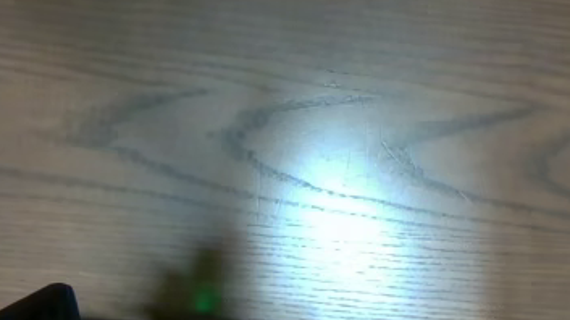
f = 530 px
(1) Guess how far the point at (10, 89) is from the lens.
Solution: 35.2 cm
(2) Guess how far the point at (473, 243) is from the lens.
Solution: 37.5 cm
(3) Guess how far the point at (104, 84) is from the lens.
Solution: 34.6 cm
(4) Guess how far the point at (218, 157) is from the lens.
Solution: 36.1 cm
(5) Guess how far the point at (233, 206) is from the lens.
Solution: 37.5 cm
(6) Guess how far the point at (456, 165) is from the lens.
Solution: 35.2 cm
